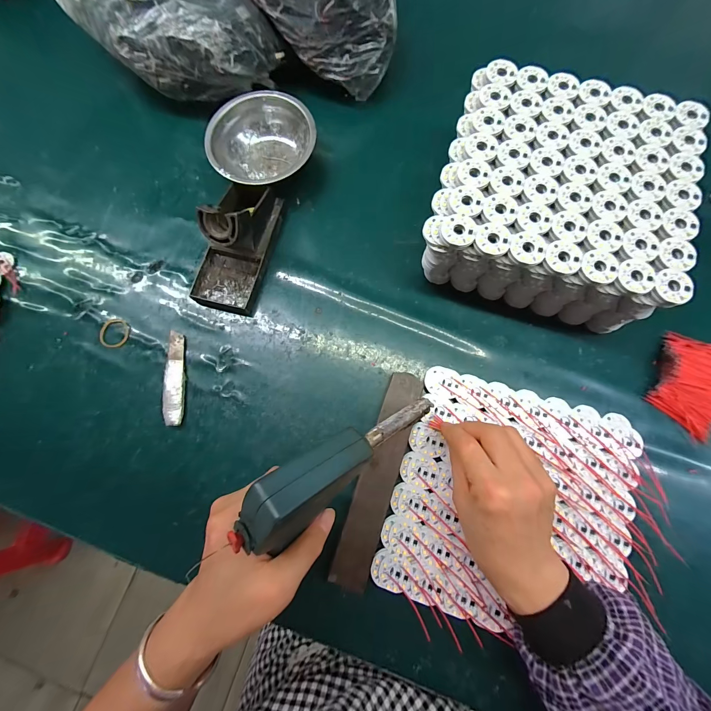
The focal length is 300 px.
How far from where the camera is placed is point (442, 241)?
27.6 centimetres

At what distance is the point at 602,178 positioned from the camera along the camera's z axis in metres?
0.278

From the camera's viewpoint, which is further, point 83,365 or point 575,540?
point 83,365

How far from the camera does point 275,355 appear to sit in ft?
1.100

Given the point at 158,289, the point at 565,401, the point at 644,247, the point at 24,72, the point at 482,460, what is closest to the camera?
the point at 482,460

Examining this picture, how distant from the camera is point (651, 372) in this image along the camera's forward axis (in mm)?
325

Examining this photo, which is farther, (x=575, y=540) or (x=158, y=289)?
(x=158, y=289)

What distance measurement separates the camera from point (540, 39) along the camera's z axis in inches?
17.00

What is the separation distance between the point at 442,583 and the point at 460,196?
1.162 ft

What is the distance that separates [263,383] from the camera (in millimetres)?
330

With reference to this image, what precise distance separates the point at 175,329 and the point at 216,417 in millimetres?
113

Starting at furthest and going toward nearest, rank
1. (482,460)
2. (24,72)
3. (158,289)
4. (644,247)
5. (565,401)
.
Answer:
(24,72) > (158,289) > (565,401) > (644,247) > (482,460)

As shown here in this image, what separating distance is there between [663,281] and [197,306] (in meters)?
0.453

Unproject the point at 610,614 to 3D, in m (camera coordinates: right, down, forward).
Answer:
(0.191, 0.195, 0.227)

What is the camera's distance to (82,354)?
0.340 meters

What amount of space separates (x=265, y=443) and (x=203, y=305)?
0.565 feet

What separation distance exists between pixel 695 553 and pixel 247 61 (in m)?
0.703

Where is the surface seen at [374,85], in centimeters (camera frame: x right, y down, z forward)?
(2.5, -35.2, 39.5)

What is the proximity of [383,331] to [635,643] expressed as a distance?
30.3 cm

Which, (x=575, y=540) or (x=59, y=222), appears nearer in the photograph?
(x=575, y=540)

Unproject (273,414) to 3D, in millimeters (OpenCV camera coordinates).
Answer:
(-87, 63, 323)

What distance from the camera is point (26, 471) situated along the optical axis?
310mm

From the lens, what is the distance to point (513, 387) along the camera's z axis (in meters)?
0.326
